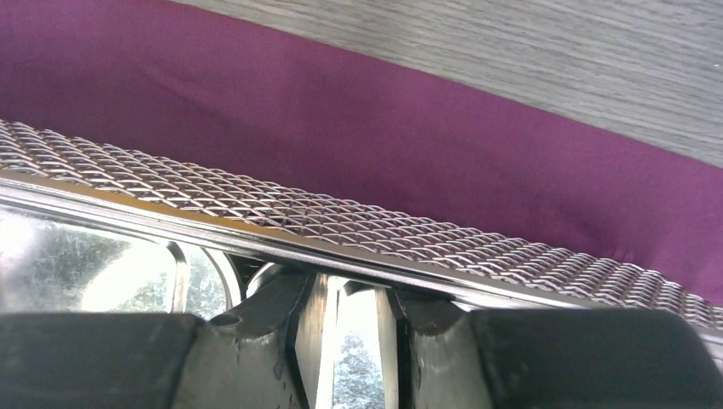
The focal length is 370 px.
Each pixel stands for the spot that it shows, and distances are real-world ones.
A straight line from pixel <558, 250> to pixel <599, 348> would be 13.3 cm long.
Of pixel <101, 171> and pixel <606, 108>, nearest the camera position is pixel <101, 171>.
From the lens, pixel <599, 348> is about 3.2 cm away.
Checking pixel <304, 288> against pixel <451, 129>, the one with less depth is pixel <304, 288>.
